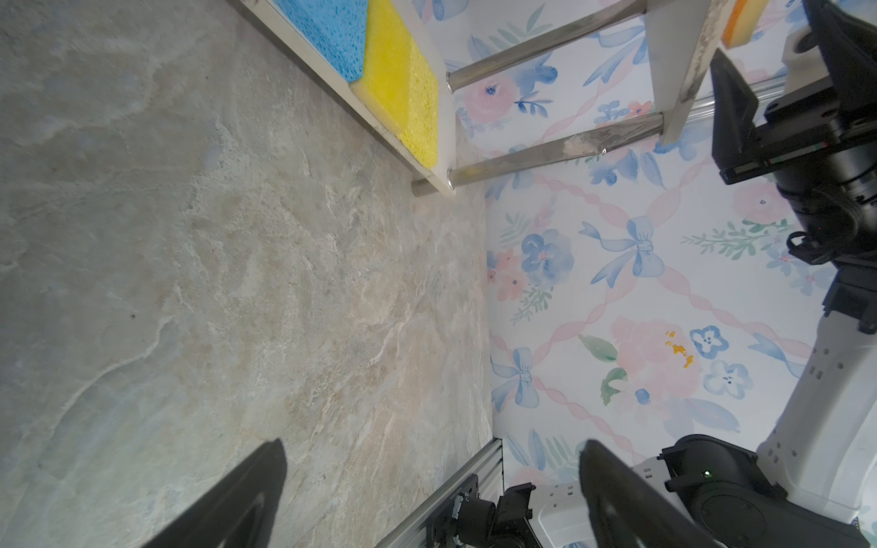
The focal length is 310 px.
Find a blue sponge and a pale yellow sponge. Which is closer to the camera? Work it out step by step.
Blue sponge: pixel (330, 21), depth: about 23.9 cm
Pale yellow sponge: pixel (418, 138), depth: about 35.6 cm
Comparison: 23.9 < 35.6
Closer to the camera: blue sponge
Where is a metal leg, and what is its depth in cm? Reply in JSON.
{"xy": [500, 60], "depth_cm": 46.0}
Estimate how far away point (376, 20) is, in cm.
29.1
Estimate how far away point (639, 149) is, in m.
0.78
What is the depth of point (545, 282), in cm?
83.0
